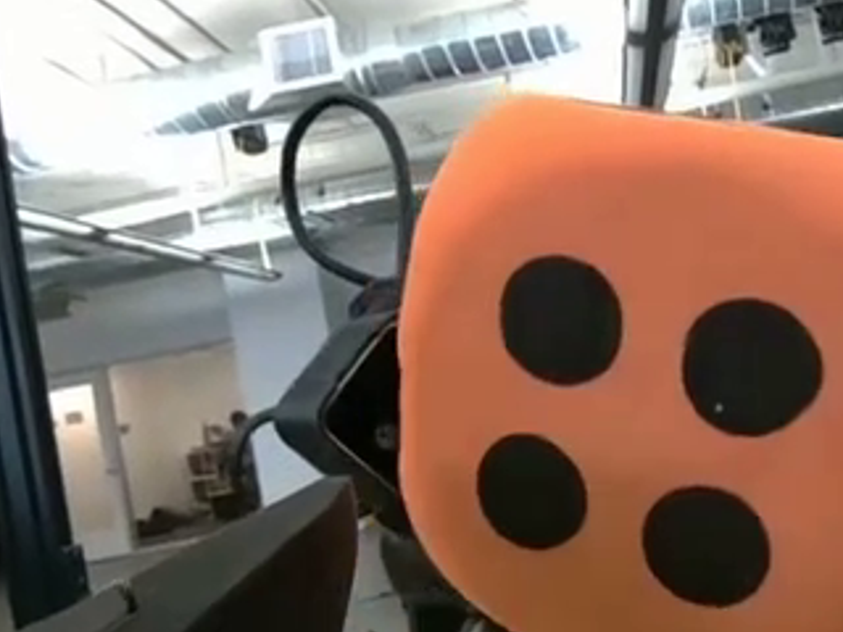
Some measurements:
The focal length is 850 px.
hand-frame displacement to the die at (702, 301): right: 1 cm, up: 3 cm, forward: 0 cm
